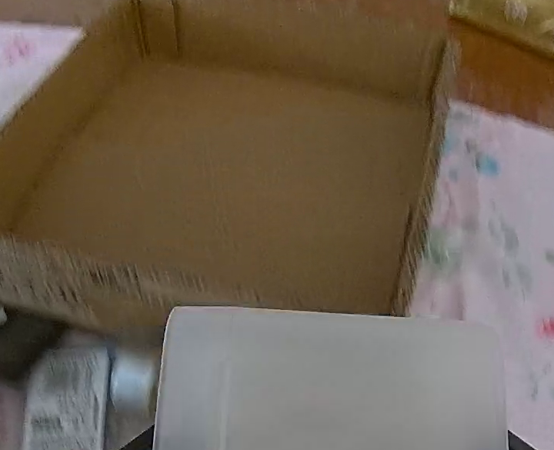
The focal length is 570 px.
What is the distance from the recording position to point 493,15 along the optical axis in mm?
502

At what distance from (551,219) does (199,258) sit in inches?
9.31

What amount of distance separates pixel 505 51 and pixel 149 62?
0.323 m

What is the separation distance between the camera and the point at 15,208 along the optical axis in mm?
342

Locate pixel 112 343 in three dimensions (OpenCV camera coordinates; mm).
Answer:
(-92, 63, 304)

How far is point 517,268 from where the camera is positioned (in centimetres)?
33.9

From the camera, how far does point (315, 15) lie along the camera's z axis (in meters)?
0.392

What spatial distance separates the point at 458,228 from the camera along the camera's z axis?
0.359 m

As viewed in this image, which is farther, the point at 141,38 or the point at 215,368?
the point at 141,38

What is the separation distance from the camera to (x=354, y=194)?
355 mm

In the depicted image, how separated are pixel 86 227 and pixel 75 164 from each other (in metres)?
0.058

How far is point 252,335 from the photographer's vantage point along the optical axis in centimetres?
12.3

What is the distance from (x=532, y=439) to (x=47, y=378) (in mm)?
264

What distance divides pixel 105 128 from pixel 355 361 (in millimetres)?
329

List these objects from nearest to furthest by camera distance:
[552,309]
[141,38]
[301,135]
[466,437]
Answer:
1. [466,437]
2. [552,309]
3. [301,135]
4. [141,38]

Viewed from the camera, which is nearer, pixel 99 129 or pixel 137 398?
pixel 137 398

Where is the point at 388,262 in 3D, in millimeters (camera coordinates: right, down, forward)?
(63, 21, 321)

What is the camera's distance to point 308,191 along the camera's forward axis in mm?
357

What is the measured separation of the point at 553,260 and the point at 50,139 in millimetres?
343

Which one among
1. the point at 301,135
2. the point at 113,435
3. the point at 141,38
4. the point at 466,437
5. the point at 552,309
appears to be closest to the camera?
the point at 466,437

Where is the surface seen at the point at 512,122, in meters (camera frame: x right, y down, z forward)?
(0.185, -0.086, 0.427)

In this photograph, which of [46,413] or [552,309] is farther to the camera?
[552,309]

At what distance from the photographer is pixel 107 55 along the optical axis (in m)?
0.410
